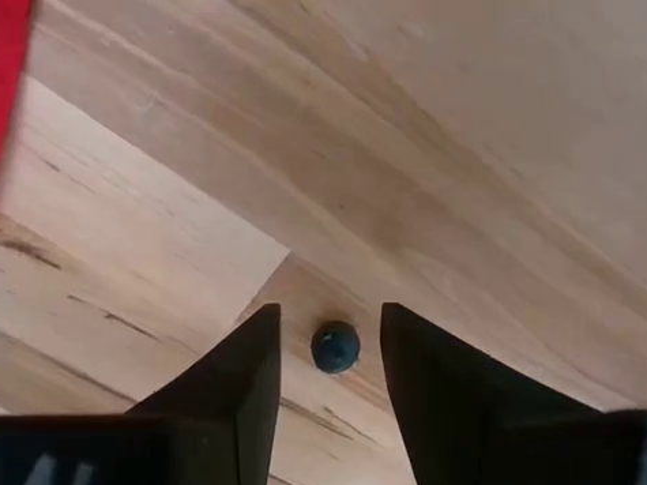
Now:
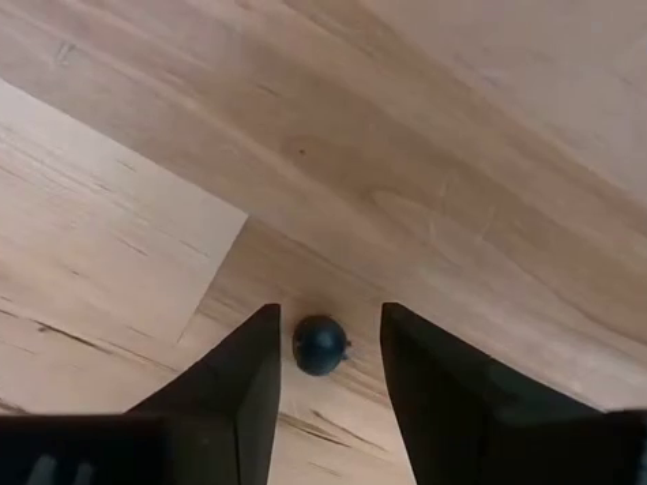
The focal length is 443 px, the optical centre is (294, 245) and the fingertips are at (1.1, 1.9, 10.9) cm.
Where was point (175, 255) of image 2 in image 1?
[224, 273]
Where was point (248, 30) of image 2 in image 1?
[308, 103]
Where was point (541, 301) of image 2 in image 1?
[534, 351]
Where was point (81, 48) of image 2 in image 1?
[164, 103]
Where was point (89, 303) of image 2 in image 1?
[148, 301]
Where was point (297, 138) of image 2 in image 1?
[339, 195]
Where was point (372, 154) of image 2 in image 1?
[402, 216]
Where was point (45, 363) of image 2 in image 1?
[108, 342]
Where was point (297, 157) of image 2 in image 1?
[337, 210]
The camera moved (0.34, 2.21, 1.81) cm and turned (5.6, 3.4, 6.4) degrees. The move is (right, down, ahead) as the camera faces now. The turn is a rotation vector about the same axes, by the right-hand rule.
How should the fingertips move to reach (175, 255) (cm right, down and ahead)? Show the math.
Match in image 1: (224, 273)
Lens distortion: small
With the camera's turn undone = (224, 273) rotated by (-5.6, -3.4, -6.4) degrees = (202, 327)
Disparity in y = 327 − 255 = 72 px
Pixels from centre = 327 − 245 = 82 px
Depth = (focal length × move down − pixels from centre × move ahead) / disparity = (443 × 2.21 − 82 × 1.81) / 72 = (979.03 − 148.42) / 72 = 830.61 / 72 = 11.5 cm
Right of the camera = (x − centre x) × depth / focal length = (175 − 294) × 11.5 / 443 = -3.1 cm
Down from the camera = (y − centre y) × depth / focal length = (255 − 245) × 11.5 / 443 = 0.3 cm
From the fingertips = (right, down, depth) − fingertips = (-3.1, 0.3, 11.5) − (1.1, 1.9, 10.9) = (-4.2, -1.6, 0.6) cm
Between the fingers? maybe
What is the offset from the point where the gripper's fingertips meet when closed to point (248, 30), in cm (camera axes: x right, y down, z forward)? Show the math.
Match in image 1: (308, 103)
Lens distortion: small
With the camera's turn undone = (308, 103) rotated by (-5.6, -3.4, -6.4) degrees = (269, 150)
Disparity in y = 150 − 30 = 120 px
Pixels from centre = 150 − 245 = -95 px
Depth = (focal length × move down − pixels from centre × move ahead) / disparity = (443 × 2.21 − (-95) × 1.81) / 120 = (979.03 − (-171.95)) / 120 = 1150.98 / 120 = 9.6 cm
Right of the camera = (x − centre x) × depth / focal length = (248 − 294) × 9.6 / 443 = -1.0 cm
Down from the camera = (y − centre y) × depth / focal length = (30 − 245) × 9.6 / 443 = -4.7 cm
From the fingertips = (right, down, depth) − fingertips = (-1.0, -4.7, 9.6) − (1.1, 1.9, 10.9) = (-2.1, -6.6, -1.3) cm
Between the fingers? no
